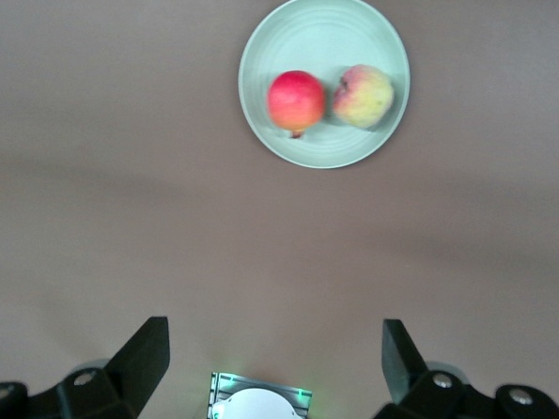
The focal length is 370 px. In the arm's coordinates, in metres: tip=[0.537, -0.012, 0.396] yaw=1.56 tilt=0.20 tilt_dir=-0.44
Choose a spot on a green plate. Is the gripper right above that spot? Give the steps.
Green plate: at (324, 33)
Spot straight below the gripper: (315, 158)
Offset right in the picture ≈ 0.011 m
Offset up in the picture ≈ 0.167 m
Picture right, in the arm's axes = (cos(yaw), sin(yaw)) = (cos(1.56), sin(1.56)) = (0.011, 1.000)
Picture up, in the arm's axes = (-sin(yaw), cos(yaw)) = (-1.000, 0.011)
Move = offset right * picture right + offset up * picture up = 0.011 * (0.011, 1.000) + 0.167 * (-1.000, 0.011) = (-0.167, 0.013) m
Goal = tip + move = (0.537, -0.012) + (-0.167, 0.013) = (0.370, 0.001) m
Distance to move = sqrt((-0.167)^2 + 0.013^2) = 0.168 m
Lined up (within 0.02 m)? 0.168 >= 0.02, so no
